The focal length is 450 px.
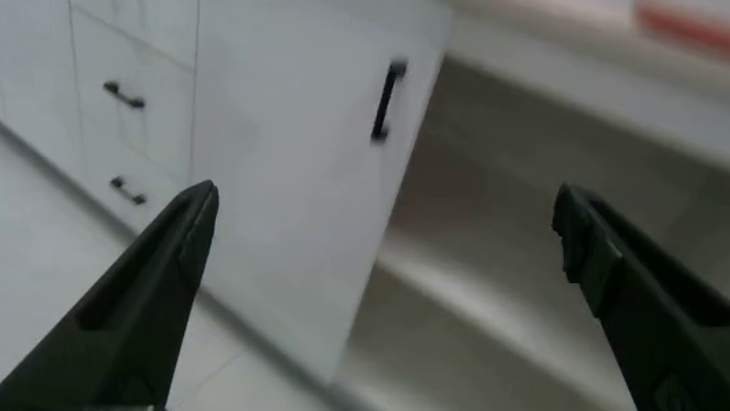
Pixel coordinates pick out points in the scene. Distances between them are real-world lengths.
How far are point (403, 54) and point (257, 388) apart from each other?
2.148ft

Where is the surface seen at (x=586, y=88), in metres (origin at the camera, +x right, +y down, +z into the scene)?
(0.200, -0.106, 0.407)

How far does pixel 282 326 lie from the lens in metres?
0.838

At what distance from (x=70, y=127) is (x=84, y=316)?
1.249 metres

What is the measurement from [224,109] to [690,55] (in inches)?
23.94

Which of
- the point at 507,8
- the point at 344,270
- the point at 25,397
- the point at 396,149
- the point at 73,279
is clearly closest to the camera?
the point at 25,397

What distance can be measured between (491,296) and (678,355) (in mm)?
562

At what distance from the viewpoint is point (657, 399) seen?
83 millimetres

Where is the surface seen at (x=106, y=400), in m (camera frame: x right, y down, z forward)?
(-0.038, 0.029, 0.065)

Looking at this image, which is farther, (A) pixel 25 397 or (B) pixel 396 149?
(B) pixel 396 149

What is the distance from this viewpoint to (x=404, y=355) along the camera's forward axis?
0.827 metres

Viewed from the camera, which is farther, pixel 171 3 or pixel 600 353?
pixel 171 3

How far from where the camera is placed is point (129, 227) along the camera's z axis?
1.098 metres

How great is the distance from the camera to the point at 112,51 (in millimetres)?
869

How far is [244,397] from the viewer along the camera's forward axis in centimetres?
81.0

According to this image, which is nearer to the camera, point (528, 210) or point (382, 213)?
point (382, 213)

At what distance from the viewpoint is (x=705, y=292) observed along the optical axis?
3.29 inches

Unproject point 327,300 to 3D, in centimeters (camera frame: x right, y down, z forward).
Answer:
(-6.2, 15.6, 73.4)

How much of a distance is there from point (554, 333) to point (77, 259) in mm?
987

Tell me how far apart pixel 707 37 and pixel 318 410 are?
0.778 meters

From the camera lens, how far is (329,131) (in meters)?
0.606

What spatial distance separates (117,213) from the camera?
1.115m

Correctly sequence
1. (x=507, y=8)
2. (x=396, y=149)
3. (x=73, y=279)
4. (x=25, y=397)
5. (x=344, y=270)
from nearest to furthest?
(x=25, y=397) < (x=507, y=8) < (x=396, y=149) < (x=344, y=270) < (x=73, y=279)
